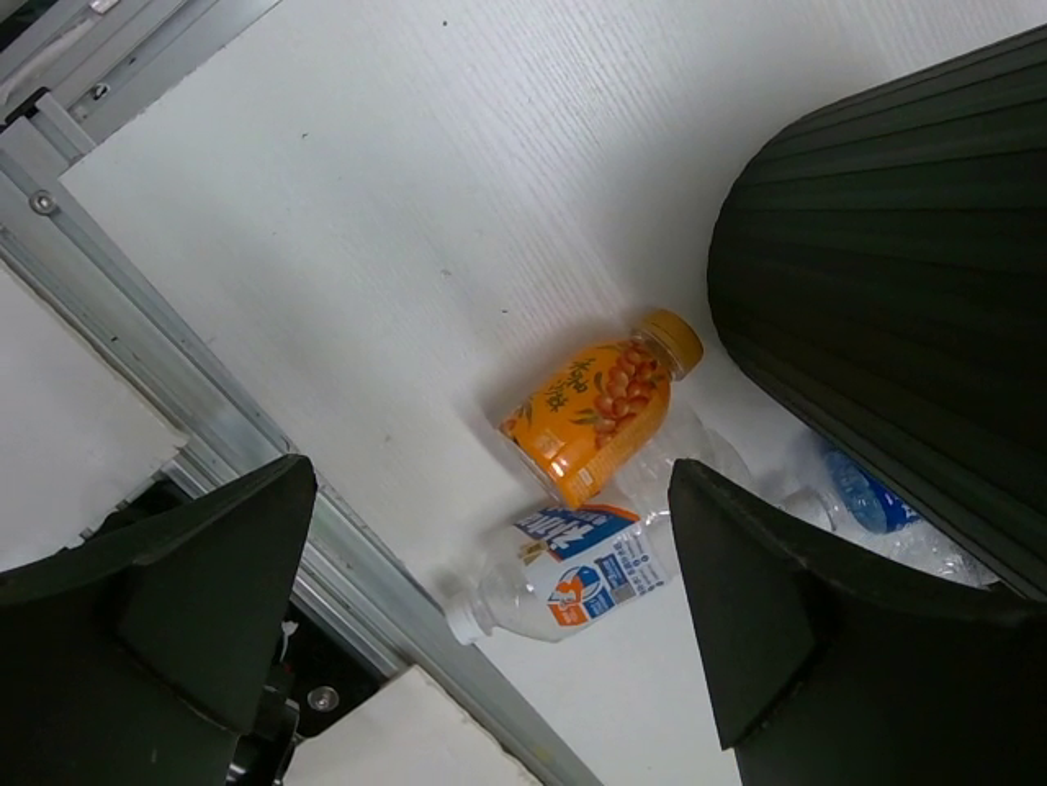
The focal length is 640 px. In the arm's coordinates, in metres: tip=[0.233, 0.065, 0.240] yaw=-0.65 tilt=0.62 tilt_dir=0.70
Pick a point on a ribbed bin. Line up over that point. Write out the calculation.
Ribbed bin: pixel (877, 257)
Going straight down, the gripper lands at: (442, 318)
Gap right in the picture ≈ 0.142 m
Gap up in the picture ≈ 0.044 m
Picture right, in the arm's axes = (cos(yaw), sin(yaw)) = (cos(-0.65), sin(-0.65)) = (0.796, -0.605)
Picture up, in the arm's axes = (-sin(yaw), cos(yaw)) = (0.605, 0.796)
Move = gap right × picture right + gap up × picture up = 0.142 × (0.796, -0.605) + 0.044 × (0.605, 0.796) = (0.140, -0.051) m
Goal = tip + move = (0.233, 0.065) + (0.140, -0.051) = (0.373, 0.014) m
Distance to move = √(0.140² + (-0.051)²) = 0.149 m
Already lined up (within 0.02 m)? 0.149 ≥ 0.02, so no
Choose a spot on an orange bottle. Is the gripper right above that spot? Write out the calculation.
Orange bottle: pixel (594, 413)
Going straight down, the gripper lands at: (442, 318)
Gap right in the picture ≈ 0.073 m
Gap up in the picture ≈ -0.040 m
Picture right, in the arm's axes = (cos(yaw), sin(yaw)) = (cos(-0.65), sin(-0.65)) = (0.796, -0.605)
Picture up, in the arm's axes = (-sin(yaw), cos(yaw)) = (0.605, 0.796)
Move = gap right × picture right + gap up × picture up = 0.073 × (0.796, -0.605) + (-0.040) × (0.605, 0.796) = (0.034, -0.076) m
Goal = tip + move = (0.233, 0.065) + (0.034, -0.076) = (0.267, -0.011) m
Distance to move = √(0.034² + (-0.076)²) = 0.083 m
Lined up (within 0.02 m)? 0.083 ≥ 0.02, so no
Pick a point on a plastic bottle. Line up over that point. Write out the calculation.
Plastic bottle: pixel (568, 565)
Going straight down, the gripper lands at: (442, 318)
Gap right in the picture ≈ 0.062 m
Gap up in the picture ≈ -0.130 m
Picture right, in the arm's axes = (cos(yaw), sin(yaw)) = (cos(-0.65), sin(-0.65)) = (0.796, -0.605)
Picture up, in the arm's axes = (-sin(yaw), cos(yaw)) = (0.605, 0.796)
Move = gap right × picture right + gap up × picture up = 0.062 × (0.796, -0.605) + (-0.130) × (0.605, 0.796) = (-0.029, -0.141) m
Goal = tip + move = (0.233, 0.065) + (-0.029, -0.141) = (0.204, -0.076) m
Distance to move = √((-0.029)² + (-0.141)²) = 0.144 m
Already lined up (within 0.02 m)? 0.144 ≥ 0.02, so no
